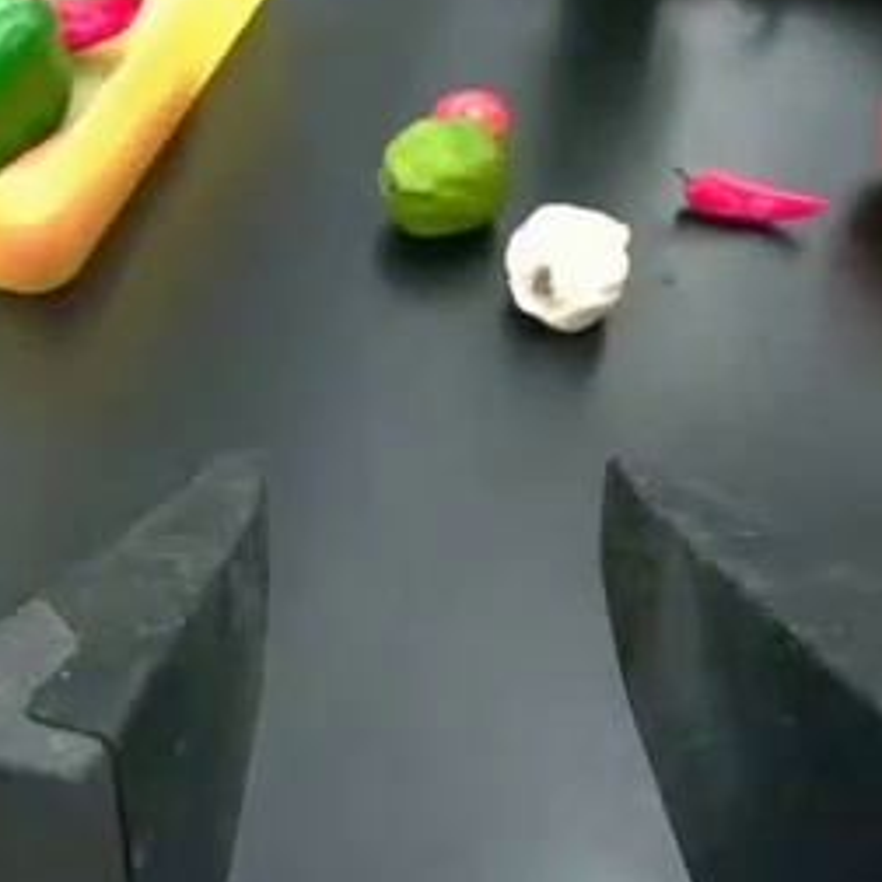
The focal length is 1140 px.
- The green vegetable @ (446, 173) width (cm)?
- 5 centimetres
